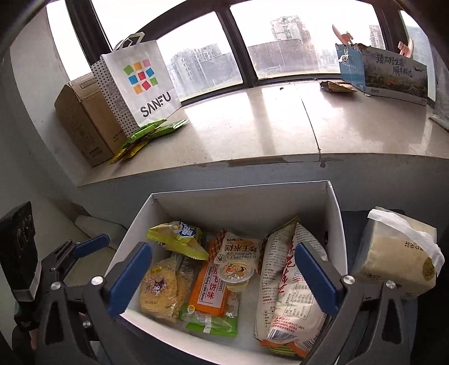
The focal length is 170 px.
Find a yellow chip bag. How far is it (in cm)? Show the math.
Location: (177, 236)
Edges: (175, 252), (185, 223)
Apparent size = √((185 − 175)² + (252 − 223)²) = 31 px
Actual size ≈ 5.0 cm
Distance = focal length × actual size / apparent size = 170 × 5.0 / 31 = 27.4 cm
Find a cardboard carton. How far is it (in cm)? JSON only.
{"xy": [84, 123], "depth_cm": 47.9}
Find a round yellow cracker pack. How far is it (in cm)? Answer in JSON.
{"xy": [160, 289], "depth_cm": 22.0}
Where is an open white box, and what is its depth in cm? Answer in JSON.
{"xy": [241, 191], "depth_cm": 23.2}
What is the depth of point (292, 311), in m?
0.12
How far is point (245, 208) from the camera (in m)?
0.25
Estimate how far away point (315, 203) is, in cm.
20.5
